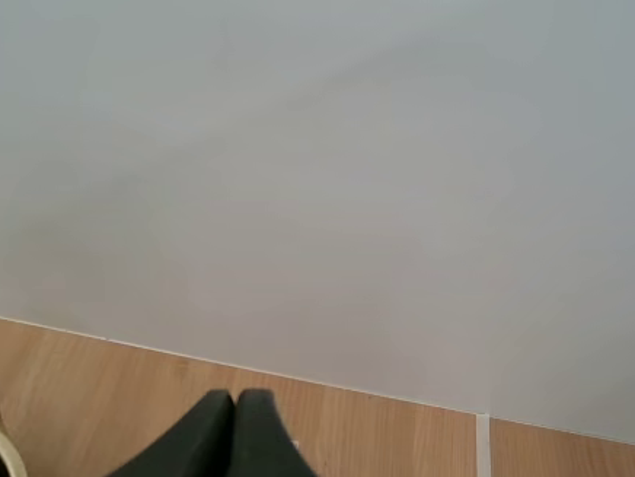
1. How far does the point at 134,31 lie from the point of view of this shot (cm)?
About 29.4 centimetres.
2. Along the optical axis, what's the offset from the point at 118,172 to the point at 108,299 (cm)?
About 10.5 centimetres.
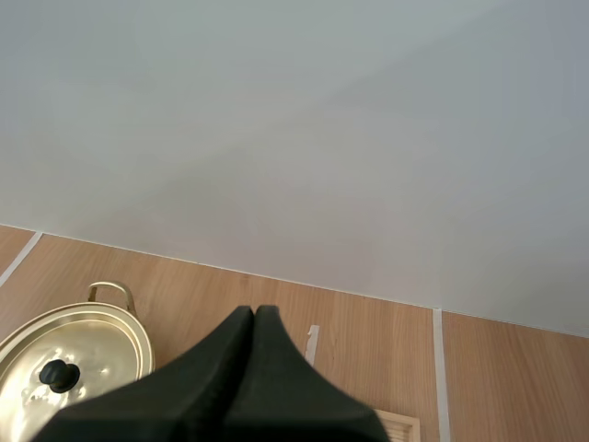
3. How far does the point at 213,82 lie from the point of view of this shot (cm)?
About 30.1 centimetres.
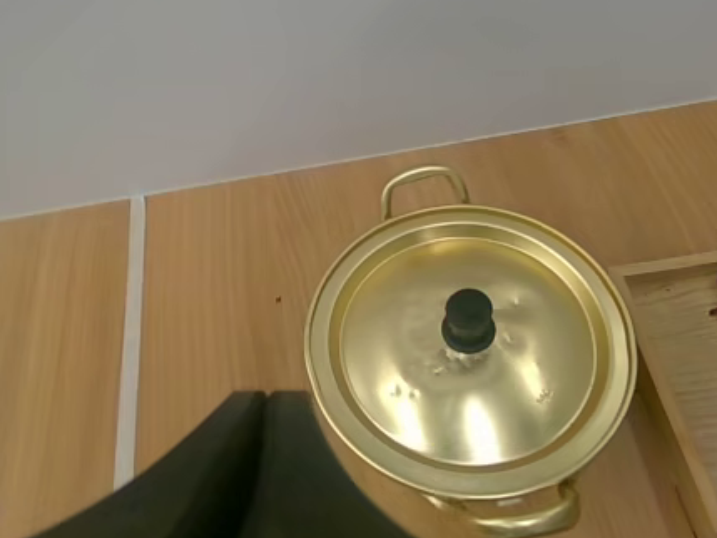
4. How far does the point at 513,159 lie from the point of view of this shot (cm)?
About 50.6 centimetres.
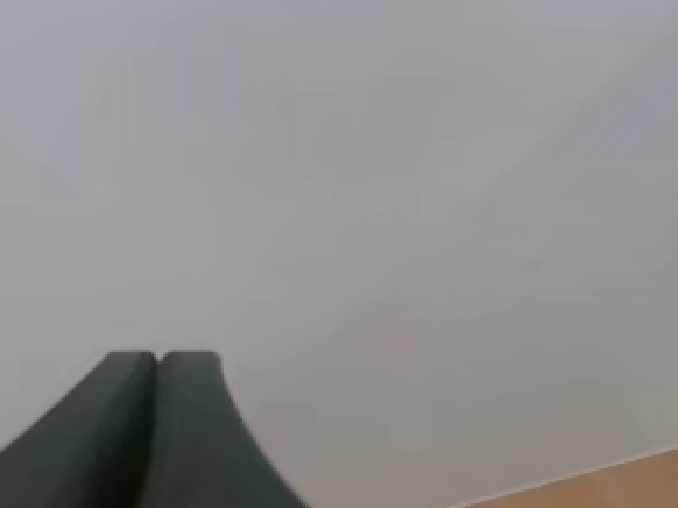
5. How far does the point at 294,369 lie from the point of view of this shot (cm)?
About 59.0 centimetres.
